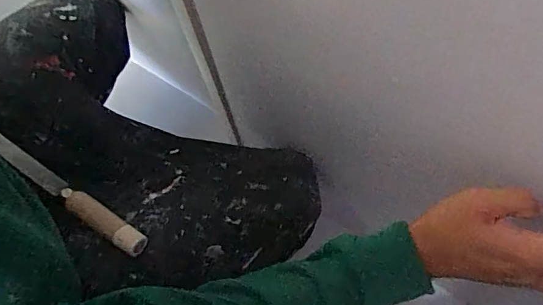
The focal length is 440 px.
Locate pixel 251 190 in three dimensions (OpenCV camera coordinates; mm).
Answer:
(-24, 49, 564)

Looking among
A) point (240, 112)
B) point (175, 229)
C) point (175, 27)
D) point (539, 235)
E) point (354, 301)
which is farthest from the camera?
point (175, 27)

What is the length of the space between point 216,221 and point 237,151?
0.108m

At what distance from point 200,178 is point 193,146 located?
62mm

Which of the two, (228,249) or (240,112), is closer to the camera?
(228,249)

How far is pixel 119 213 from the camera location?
53.3 centimetres

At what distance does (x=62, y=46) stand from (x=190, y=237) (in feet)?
1.169

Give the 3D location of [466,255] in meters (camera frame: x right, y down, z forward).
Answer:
(0.154, 0.082, 0.335)

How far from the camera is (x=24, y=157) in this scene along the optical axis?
0.570 m

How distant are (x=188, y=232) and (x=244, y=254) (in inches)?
2.89

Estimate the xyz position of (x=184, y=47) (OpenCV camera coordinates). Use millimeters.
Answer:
(-151, -186, 818)

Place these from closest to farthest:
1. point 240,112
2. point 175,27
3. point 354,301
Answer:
point 354,301 < point 240,112 < point 175,27

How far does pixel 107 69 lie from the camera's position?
691mm

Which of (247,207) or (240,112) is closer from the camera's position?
(247,207)

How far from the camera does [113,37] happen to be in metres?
0.713

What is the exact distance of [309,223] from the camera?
0.598 m

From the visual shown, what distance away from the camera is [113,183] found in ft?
1.837

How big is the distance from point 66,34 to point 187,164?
11.39 inches

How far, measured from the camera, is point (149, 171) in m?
0.570

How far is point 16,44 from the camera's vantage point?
662mm

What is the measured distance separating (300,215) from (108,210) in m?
0.231

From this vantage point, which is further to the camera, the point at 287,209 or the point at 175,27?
the point at 175,27

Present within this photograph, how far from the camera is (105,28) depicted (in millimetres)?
712
